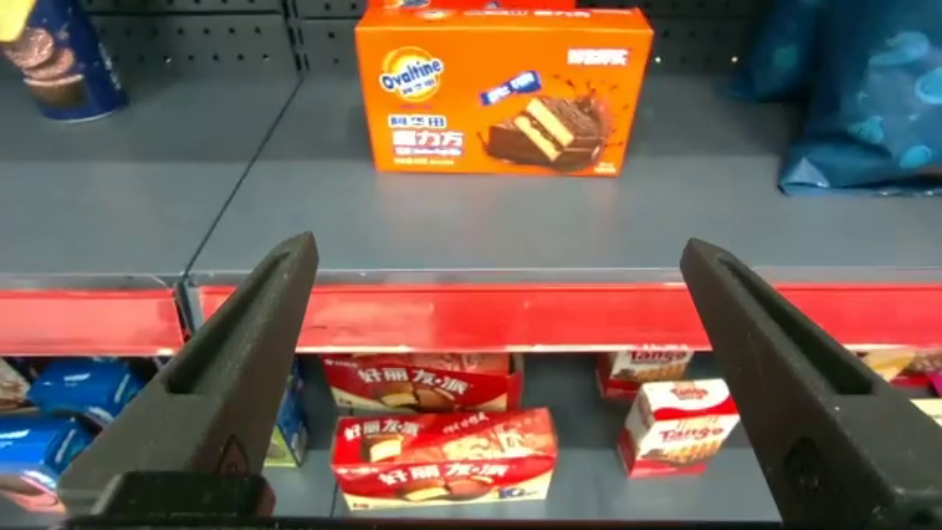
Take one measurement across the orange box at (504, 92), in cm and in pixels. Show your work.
Physical size ≈ 18.7 cm
Endpoints: (364, 92), (639, 92)
Apparent size = 639 − 364 = 275 px
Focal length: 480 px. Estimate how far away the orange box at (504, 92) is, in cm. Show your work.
Distance = focal length × physical size / apparent size = 480 × 18.7 / 275 = 32.6 cm
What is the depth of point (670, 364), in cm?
58.0
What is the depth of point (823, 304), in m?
0.275
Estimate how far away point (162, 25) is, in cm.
47.1
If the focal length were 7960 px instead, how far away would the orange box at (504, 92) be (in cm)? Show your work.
Distance = focal length × physical size / apparent size = 7960 × 18.7 / 275 = 541.3 cm
